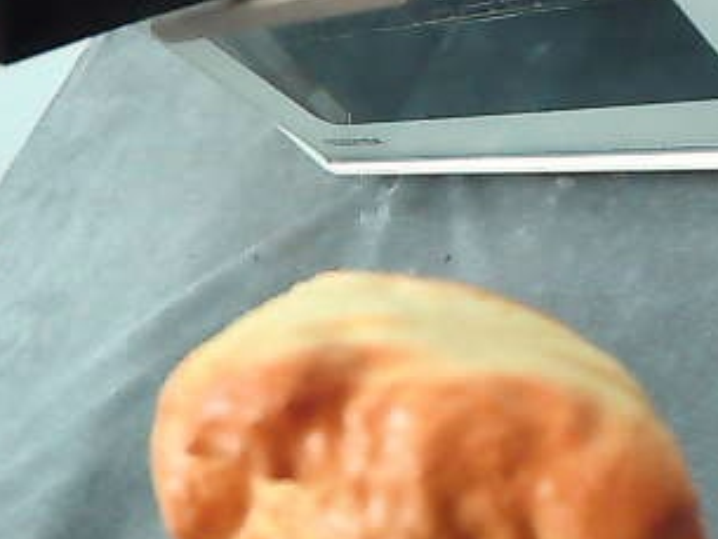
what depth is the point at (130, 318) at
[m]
around 0.677 meters

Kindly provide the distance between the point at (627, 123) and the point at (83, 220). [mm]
around 491 millimeters

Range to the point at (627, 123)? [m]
around 0.417 meters

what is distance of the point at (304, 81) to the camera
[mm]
around 515 millimeters

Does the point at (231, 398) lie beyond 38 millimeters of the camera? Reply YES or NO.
YES

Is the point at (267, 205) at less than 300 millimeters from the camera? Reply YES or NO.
NO

